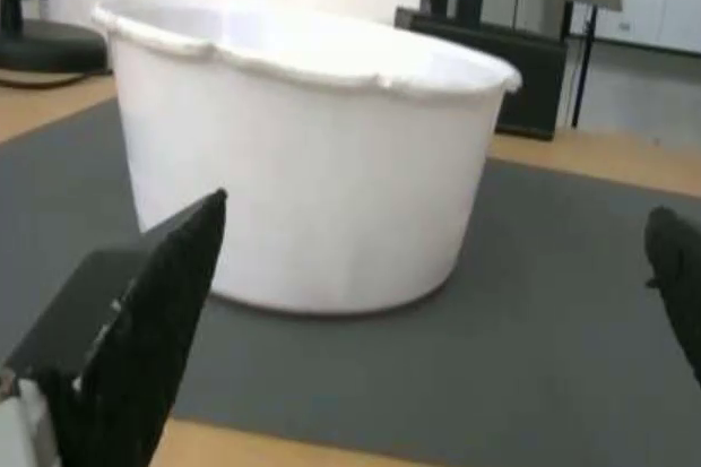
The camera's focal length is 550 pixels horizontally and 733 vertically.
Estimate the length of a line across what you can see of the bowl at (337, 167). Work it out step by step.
Physical size ≈ 18.4 cm
Opposite edges: (122, 129), (476, 193)
Size in pixels = √((476 − 122)² + (193 − 129)²) = 360 px
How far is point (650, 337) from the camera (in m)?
0.316
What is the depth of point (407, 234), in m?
0.279
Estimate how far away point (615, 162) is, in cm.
66.9
